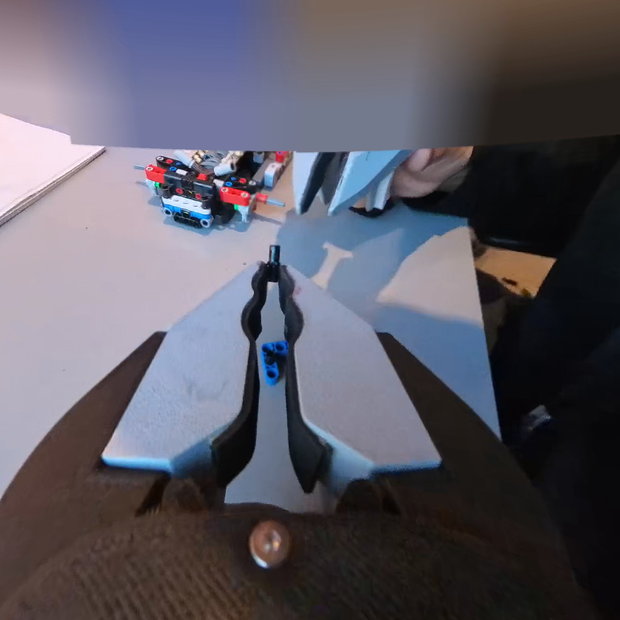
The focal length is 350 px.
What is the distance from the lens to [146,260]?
237mm

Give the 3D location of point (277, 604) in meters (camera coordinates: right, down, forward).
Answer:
(-0.004, 0.037, 0.045)

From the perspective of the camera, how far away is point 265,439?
7.12 inches

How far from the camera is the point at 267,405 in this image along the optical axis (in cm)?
19.2

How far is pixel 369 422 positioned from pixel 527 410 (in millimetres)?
185

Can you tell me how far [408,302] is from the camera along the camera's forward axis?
25.2 cm

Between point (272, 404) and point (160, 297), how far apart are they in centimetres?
10.3

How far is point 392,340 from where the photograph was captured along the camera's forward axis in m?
0.10

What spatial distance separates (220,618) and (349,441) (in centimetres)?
3.4

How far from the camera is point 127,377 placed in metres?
0.08

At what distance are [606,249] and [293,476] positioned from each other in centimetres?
19.7

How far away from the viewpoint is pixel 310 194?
16.5 cm

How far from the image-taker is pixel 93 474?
0.06 meters

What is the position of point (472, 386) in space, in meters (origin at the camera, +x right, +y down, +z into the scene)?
(0.094, 0.045, 0.219)

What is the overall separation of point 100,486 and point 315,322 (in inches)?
2.47

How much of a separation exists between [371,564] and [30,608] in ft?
0.14

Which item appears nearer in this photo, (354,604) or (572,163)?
(354,604)

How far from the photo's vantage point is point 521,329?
255 millimetres

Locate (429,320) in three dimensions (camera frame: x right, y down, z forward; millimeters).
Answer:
(79, 7, 245)
